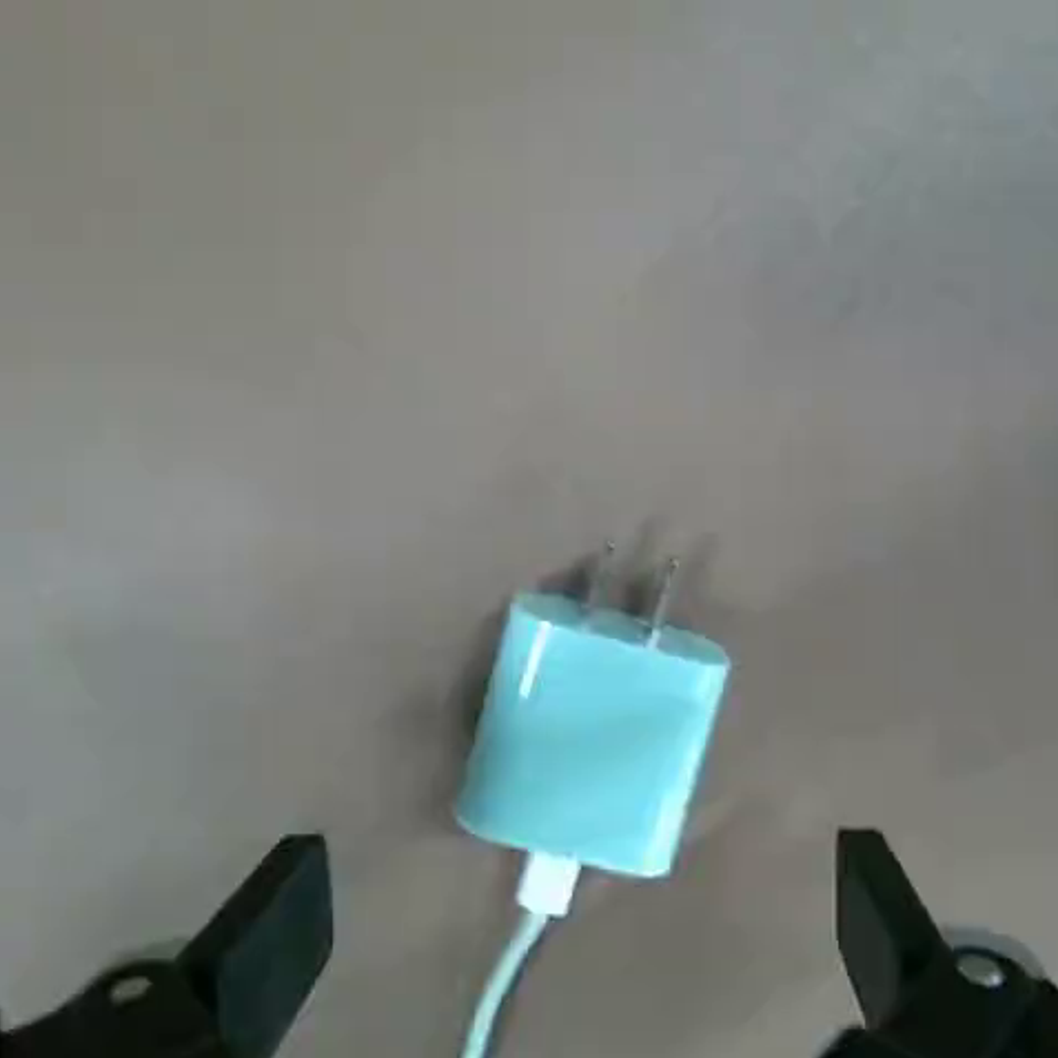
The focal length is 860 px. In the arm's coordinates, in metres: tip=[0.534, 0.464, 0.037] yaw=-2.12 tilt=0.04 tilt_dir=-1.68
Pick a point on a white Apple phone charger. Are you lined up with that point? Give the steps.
White Apple phone charger: pixel (591, 728)
Spot straight below the gripper: (590, 829)
Error right in the image ≈ 0.000 m
Error up in the image ≈ 0.019 m
Image right, in the arm's axes = (cos(yaw), sin(yaw)) = (cos(-2.12), sin(-2.12)) = (-0.522, -0.853)
Image up, in the arm's axes = (-sin(yaw), cos(yaw)) = (0.853, -0.522)
Move = error right * image right + error up * image up = 0.000 * (-0.522, -0.853) + 0.019 * (0.853, -0.522) = (0.016, -0.010) m
New position = tip + move = (0.534, 0.464) + (0.016, -0.010) = (0.550, 0.454) m
Length of the move = sqrt(0.016^2 + (-0.010)^2) = 0.019 m
Lined up (within 0.02 m)? 0.019 < 0.02, so yes
